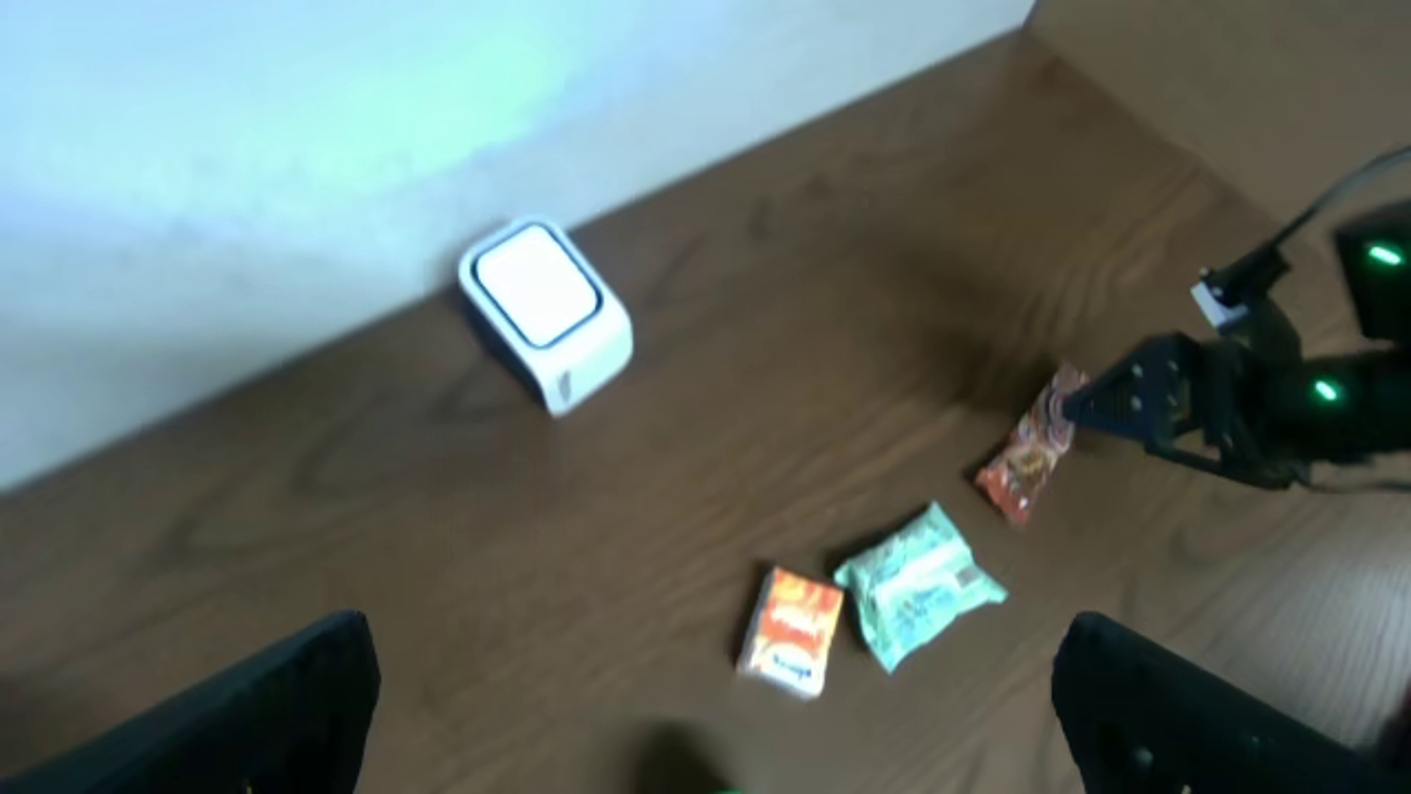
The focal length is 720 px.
**To help a person at the camera spot the orange packet located at (801,603), should I tell them it's left or right of the white barcode scanner?**
Right

**If a tool sweeps the white barcode scanner rightward in the camera image, does the white barcode scanner get closer to the teal packet located at (913,581)?**
Yes

